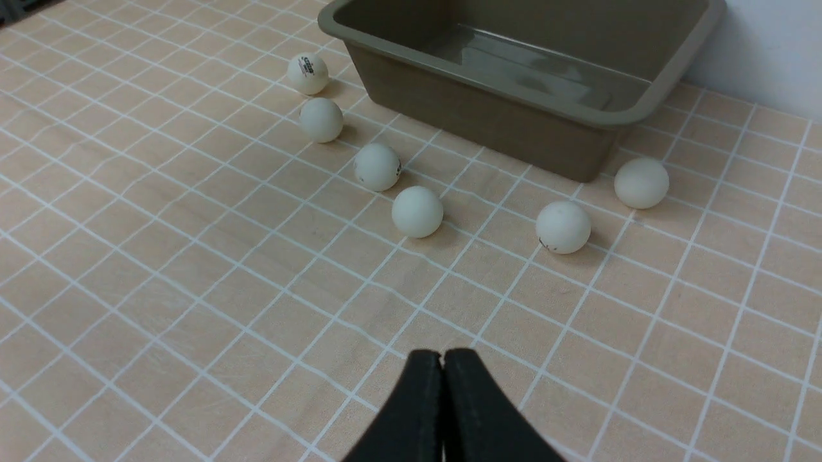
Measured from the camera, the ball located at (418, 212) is 17 inches away.
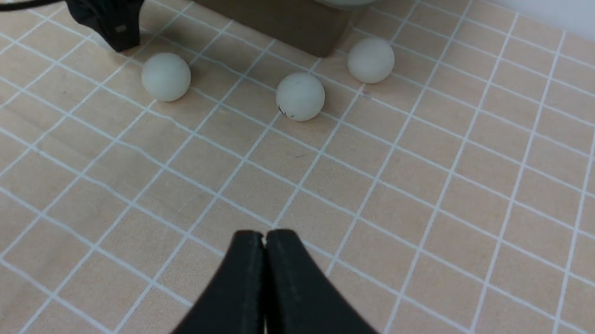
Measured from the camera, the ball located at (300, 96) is 17 inches away.
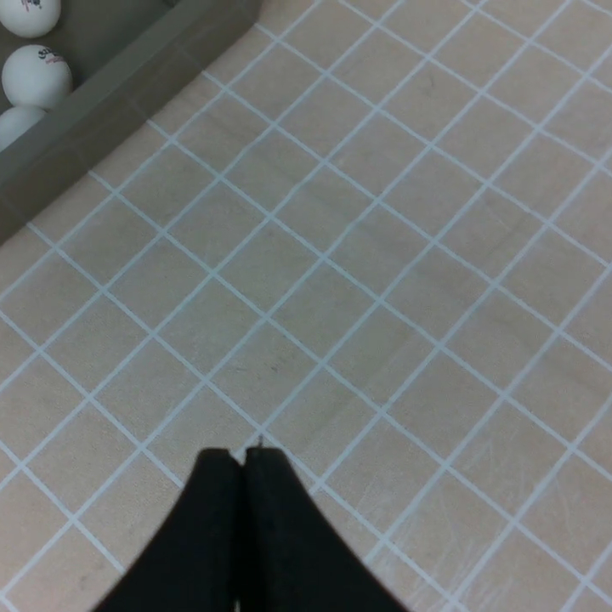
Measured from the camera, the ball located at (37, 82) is 17 inches away.
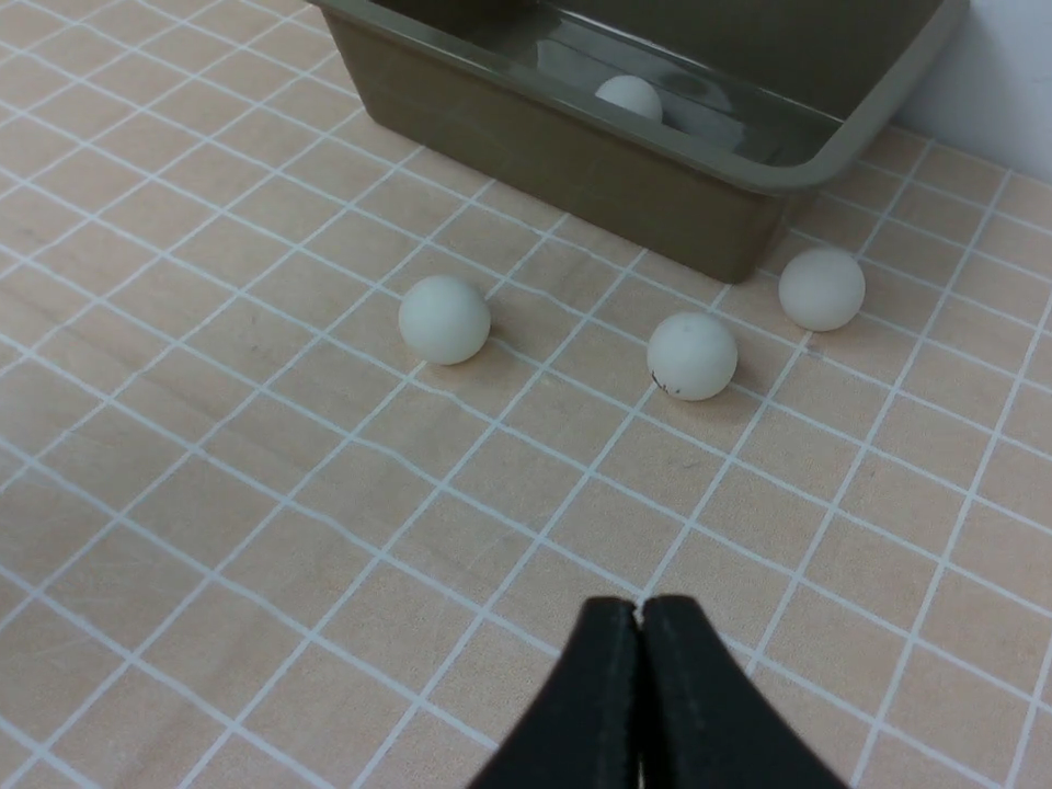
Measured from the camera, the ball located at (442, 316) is 17 inches away.
